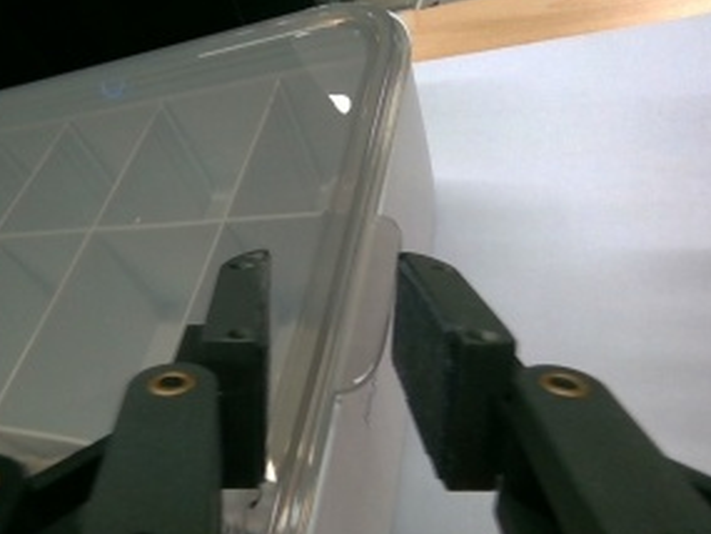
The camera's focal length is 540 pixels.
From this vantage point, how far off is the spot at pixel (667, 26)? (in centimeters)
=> 25.7 centimeters
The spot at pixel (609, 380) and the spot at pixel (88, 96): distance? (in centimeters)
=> 23.5 centimeters
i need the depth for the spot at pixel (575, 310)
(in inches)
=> 7.4 inches
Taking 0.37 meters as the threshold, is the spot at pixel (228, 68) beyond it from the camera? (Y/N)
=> N
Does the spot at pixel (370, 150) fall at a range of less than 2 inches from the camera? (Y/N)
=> N
